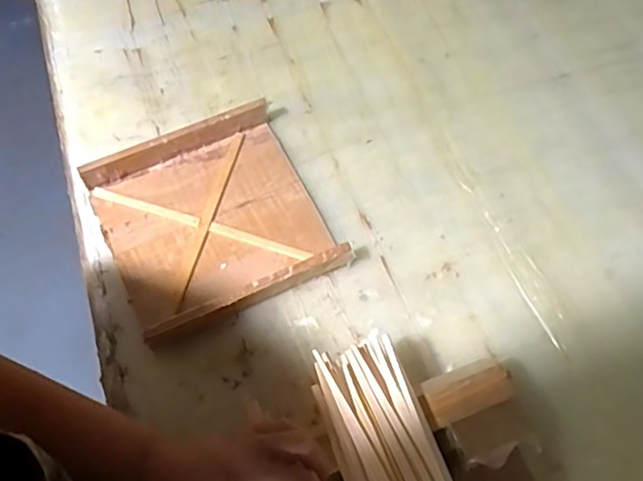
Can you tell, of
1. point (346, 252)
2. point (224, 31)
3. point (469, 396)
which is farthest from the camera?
point (224, 31)

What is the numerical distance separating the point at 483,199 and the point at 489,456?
0.879 ft

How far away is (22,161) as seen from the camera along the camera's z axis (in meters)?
1.594

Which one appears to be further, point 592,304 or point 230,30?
point 230,30

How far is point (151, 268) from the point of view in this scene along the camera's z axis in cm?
54.3

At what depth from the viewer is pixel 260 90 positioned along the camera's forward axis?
0.656 metres

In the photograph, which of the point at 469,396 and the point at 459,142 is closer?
the point at 469,396

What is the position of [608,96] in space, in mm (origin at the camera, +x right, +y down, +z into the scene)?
(339, -170, 692)

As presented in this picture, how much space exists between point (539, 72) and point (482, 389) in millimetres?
421

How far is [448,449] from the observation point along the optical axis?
0.450 m

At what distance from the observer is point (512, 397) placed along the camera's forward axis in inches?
18.34

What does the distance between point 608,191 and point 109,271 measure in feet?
1.710

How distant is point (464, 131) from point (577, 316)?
0.229 metres

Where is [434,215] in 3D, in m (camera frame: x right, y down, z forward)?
(0.117, -0.026, 0.600)

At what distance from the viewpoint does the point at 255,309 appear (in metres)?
0.540

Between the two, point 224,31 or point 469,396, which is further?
point 224,31

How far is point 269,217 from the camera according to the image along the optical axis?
58.0cm

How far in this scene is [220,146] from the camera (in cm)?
61.5

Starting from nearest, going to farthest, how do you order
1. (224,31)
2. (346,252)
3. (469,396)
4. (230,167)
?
(469,396) < (346,252) < (230,167) < (224,31)

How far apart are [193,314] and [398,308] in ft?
0.630

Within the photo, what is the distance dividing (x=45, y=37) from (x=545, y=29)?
62.8cm

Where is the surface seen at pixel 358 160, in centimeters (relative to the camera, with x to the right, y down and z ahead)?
(4.0, -8.6, 62.2)

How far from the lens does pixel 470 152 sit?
0.636 metres
